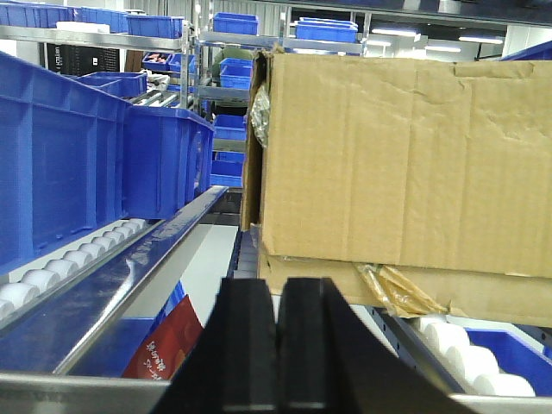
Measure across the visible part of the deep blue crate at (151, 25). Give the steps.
True size ~ 31.4 cm
Edges: (129, 24), (181, 28)
Size in pixels = sqrt((181 - 129)**2 + (28 - 24)**2) = 52 px
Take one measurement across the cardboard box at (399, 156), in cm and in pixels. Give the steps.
True size ~ 15.8 cm
Edges: (396, 272), (402, 60)
Size in pixels = sqrt((402 - 396)**2 + (272 - 60)**2) = 212 px
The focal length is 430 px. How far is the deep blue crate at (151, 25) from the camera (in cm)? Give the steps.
Distance = focal length * true size / size in pixels = 430 * 31.4 / 52 = 259.7 cm
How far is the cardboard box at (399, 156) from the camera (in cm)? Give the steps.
Distance = focal length * true size / size in pixels = 430 * 15.8 / 212 = 32.0 cm
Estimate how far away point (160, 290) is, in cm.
34.9
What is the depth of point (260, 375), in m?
0.076
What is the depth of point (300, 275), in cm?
33.8
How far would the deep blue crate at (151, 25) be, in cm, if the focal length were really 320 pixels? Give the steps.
Distance = focal length * true size / size in pixels = 320 * 31.4 / 52 = 193.2 cm
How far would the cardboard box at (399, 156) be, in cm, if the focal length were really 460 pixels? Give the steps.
Distance = focal length * true size / size in pixels = 460 * 15.8 / 212 = 34.3 cm
